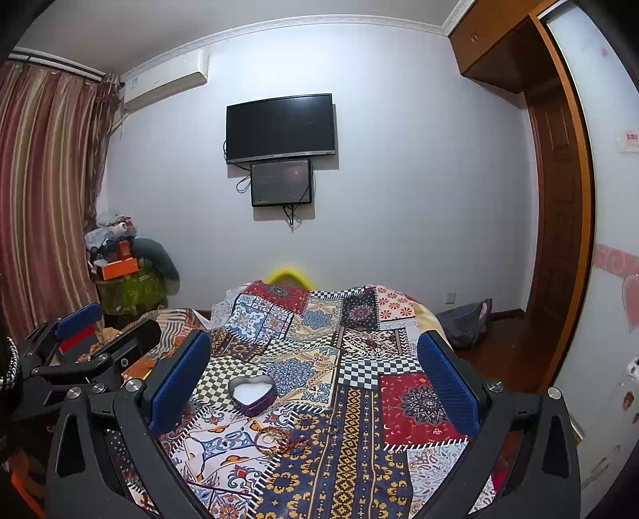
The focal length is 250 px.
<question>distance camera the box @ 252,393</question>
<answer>Depth: 0.446 meters.</answer>
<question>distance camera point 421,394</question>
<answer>Depth: 0.396 meters.</answer>
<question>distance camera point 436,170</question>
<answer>Depth: 1.457 meters.</answer>
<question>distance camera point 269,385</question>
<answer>Depth: 0.465 meters.</answer>
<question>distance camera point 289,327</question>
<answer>Depth: 0.824 meters.</answer>
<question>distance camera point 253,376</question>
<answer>Depth: 0.521 meters.</answer>
